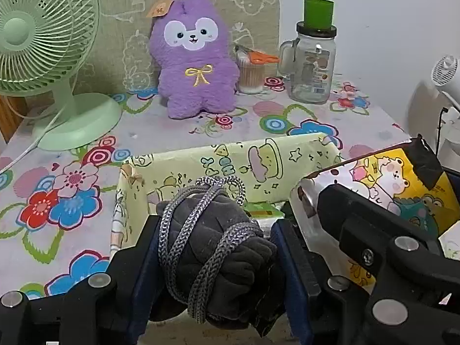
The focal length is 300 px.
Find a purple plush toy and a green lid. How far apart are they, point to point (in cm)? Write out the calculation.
Purple plush toy: pixel (189, 41), depth ~ 46.9 cm
Green lid: pixel (317, 14), depth ~ 44.6 cm
Offset in the image plane ~ 21.6 cm
Depth offset = 46.9 - 44.6 = 2.3 cm
Total distance = sqrt(offset in the image plane**2 + depth offset**2) = sqrt(21.6**2 + 2.3**2) = 21.7 cm
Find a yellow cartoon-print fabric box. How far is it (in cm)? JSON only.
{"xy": [271, 167], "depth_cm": 28.4}
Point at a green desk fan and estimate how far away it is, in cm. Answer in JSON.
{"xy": [23, 23], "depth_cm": 28.4}
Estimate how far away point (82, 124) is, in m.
0.463
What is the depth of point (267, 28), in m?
0.575
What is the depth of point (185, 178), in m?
0.273
